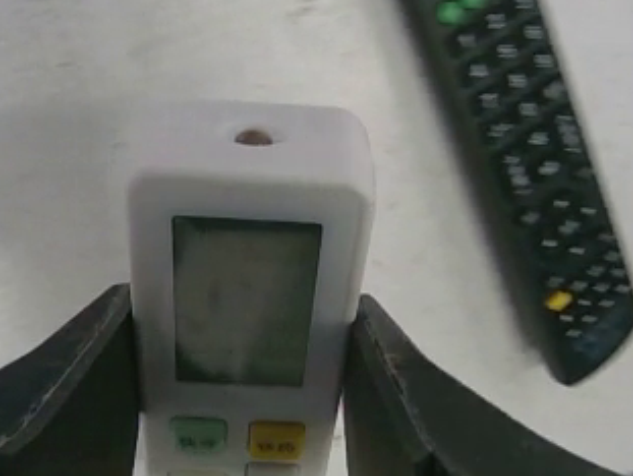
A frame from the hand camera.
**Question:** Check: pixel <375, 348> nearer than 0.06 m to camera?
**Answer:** No

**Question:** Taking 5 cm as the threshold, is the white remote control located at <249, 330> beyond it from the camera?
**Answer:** Yes

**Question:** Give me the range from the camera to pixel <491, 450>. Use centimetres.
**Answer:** About 7.9 cm

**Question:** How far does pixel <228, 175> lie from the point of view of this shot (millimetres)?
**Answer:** About 109 mm

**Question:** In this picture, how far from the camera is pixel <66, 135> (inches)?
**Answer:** About 8.3 in

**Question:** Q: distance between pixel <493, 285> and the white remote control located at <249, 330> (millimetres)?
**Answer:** About 203 mm

